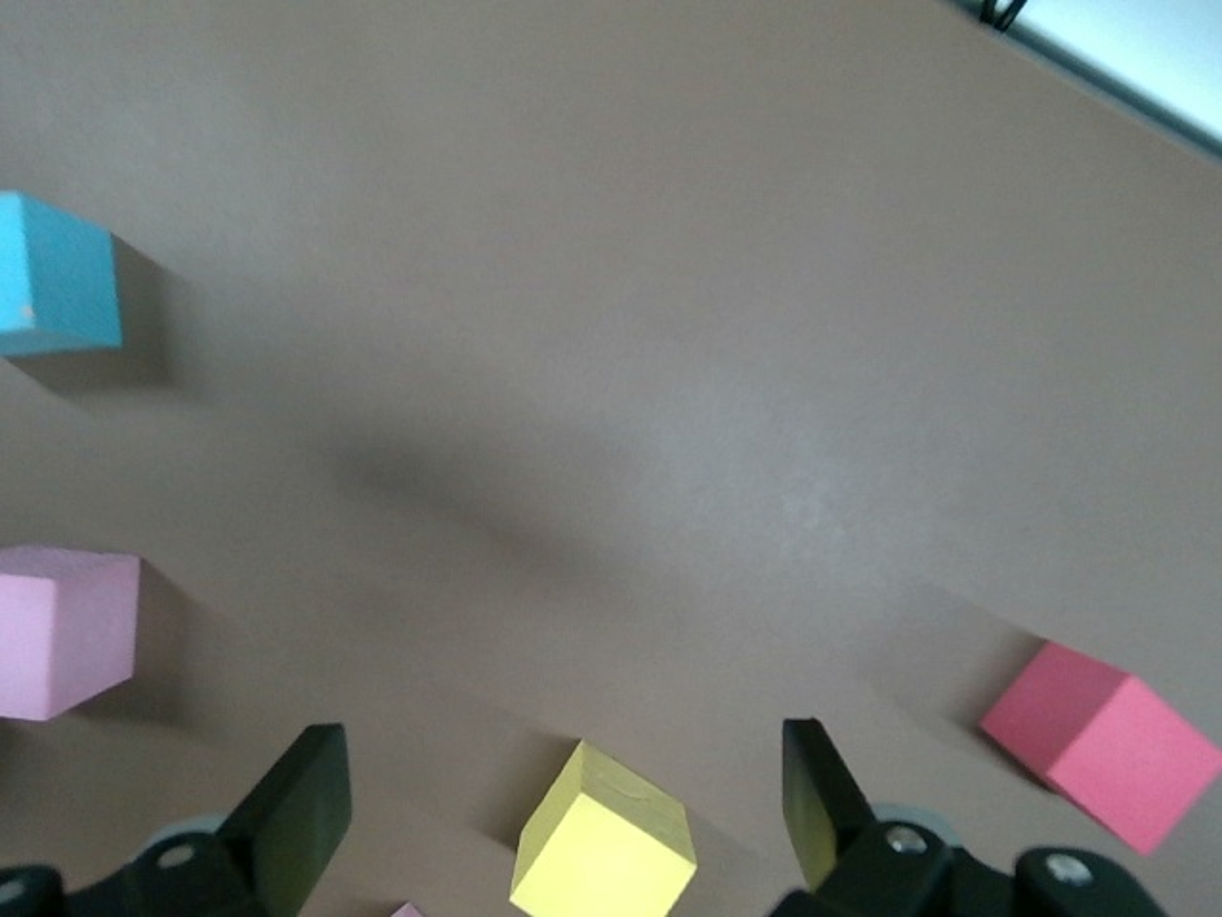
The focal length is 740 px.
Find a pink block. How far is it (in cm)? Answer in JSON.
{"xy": [1075, 717], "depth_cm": 33.5}
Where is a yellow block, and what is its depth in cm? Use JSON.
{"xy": [604, 849], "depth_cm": 32.6}
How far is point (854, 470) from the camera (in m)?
0.38
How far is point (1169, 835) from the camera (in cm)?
39.3
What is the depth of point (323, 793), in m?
0.14
